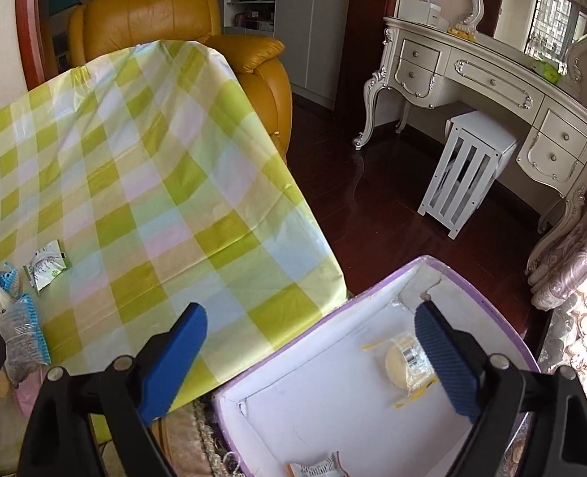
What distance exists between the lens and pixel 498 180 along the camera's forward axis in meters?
1.306

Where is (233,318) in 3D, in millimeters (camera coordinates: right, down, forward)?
(-55, 73, 239)

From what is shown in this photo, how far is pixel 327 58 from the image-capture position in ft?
5.270

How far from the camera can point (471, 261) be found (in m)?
1.031

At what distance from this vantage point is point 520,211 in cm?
122.7

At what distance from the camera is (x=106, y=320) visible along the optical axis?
22.4 cm

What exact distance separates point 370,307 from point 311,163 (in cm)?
118.6

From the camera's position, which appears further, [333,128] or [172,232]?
[333,128]

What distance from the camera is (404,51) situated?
988 mm

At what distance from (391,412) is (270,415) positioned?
156 millimetres

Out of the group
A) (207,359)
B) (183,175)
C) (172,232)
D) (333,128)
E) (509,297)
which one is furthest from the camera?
(333,128)

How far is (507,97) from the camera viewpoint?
0.739 metres

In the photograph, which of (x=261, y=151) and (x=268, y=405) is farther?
(x=268, y=405)

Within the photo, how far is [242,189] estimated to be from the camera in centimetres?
30.2

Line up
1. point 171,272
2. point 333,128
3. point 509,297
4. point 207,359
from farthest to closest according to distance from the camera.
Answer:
1. point 333,128
2. point 509,297
3. point 171,272
4. point 207,359

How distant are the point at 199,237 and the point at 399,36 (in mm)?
1302

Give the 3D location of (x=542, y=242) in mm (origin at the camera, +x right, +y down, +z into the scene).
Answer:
(1115, 27, 867)

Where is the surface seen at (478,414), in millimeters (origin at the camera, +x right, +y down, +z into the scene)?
(50, 49, 52)

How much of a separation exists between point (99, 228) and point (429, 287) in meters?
0.452

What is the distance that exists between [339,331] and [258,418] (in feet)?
0.510

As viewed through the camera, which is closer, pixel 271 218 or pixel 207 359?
pixel 207 359

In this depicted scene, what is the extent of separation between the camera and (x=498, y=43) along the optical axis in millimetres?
832

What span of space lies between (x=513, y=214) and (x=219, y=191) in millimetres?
1674
